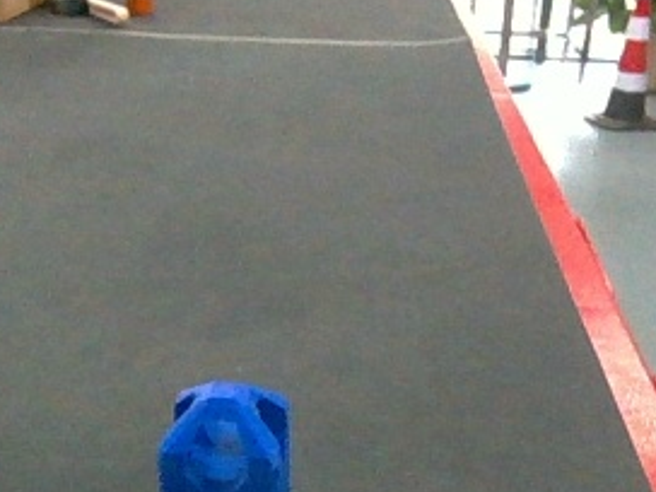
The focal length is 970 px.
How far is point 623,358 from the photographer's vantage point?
59.8cm

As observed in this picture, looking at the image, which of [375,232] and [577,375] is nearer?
[577,375]

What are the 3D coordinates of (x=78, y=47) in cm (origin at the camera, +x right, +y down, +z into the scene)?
(-35.6, -28.0, 142.1)

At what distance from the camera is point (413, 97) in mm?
1195

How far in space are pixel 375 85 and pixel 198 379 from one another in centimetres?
75.1

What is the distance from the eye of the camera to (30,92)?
1177mm

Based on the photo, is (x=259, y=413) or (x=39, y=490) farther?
(x=39, y=490)

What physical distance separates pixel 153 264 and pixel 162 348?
139 mm

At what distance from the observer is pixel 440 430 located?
510 millimetres

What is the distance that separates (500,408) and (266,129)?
591mm

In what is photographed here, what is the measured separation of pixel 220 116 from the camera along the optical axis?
109.6 centimetres

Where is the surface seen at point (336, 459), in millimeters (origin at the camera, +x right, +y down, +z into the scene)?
(4, 108, 482)

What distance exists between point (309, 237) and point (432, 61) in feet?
2.234

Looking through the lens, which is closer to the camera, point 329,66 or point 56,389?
point 56,389

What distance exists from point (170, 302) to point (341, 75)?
0.686 m

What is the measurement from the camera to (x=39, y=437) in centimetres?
49.8

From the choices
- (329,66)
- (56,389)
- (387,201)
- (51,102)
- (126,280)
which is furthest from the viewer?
(329,66)

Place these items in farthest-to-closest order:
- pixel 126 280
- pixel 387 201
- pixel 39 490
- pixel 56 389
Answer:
pixel 387 201
pixel 126 280
pixel 56 389
pixel 39 490

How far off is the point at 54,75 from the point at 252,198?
0.516 meters

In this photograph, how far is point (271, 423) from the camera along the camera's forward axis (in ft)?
1.194

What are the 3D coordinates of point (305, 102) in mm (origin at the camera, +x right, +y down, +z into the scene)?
(-28, -165, 1159)

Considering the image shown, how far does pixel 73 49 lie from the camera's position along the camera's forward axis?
140.3 cm

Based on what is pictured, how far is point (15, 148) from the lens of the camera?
97.6 cm
